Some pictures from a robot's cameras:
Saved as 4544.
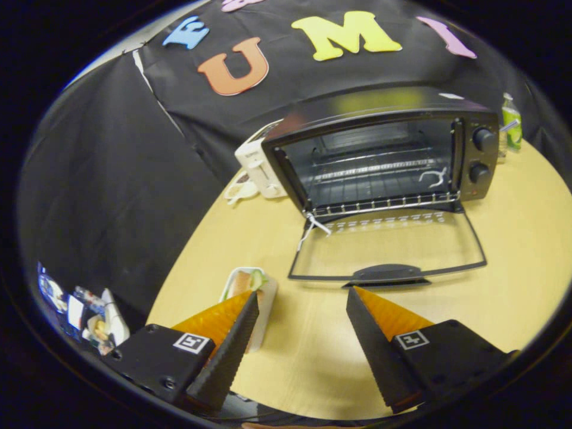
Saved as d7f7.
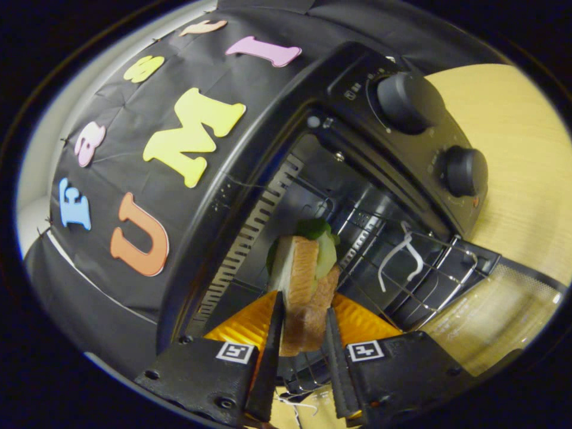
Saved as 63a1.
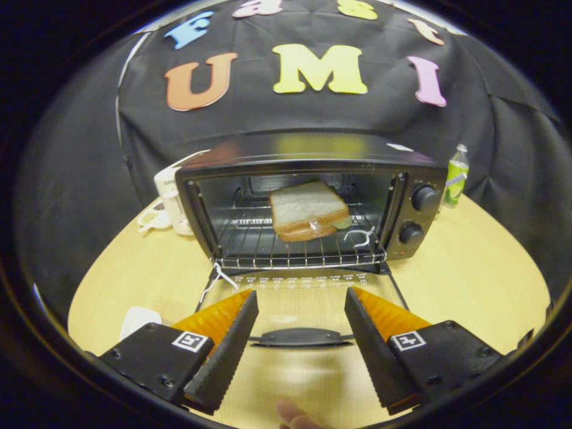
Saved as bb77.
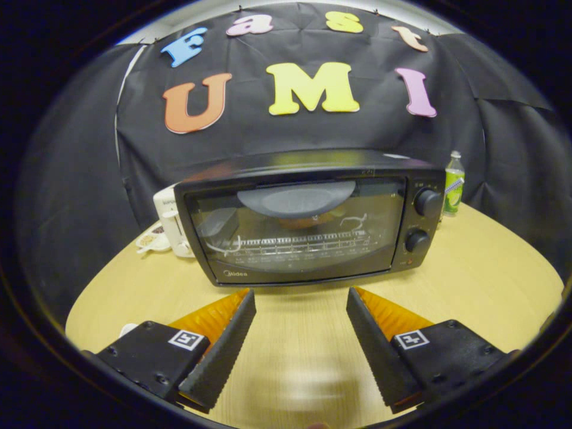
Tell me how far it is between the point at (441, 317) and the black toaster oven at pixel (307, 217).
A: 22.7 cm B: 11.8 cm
A: 22.7 cm
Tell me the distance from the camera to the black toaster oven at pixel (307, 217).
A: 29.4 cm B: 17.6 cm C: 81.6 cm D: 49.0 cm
B: 17.6 cm
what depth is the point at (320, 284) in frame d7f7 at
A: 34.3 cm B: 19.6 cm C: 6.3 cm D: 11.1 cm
D: 11.1 cm
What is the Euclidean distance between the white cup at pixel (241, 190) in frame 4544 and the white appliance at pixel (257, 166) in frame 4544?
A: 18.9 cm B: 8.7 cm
A: 18.9 cm
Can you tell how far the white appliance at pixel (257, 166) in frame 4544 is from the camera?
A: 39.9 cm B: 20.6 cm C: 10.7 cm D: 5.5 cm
A: 39.9 cm
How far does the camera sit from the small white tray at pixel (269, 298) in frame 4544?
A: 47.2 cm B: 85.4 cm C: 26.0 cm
C: 26.0 cm
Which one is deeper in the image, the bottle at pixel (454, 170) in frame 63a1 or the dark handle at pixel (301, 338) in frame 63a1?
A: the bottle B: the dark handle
A: the bottle
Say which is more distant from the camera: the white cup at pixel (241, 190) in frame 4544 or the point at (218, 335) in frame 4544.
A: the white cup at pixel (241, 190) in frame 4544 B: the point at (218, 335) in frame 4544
A: the white cup at pixel (241, 190) in frame 4544
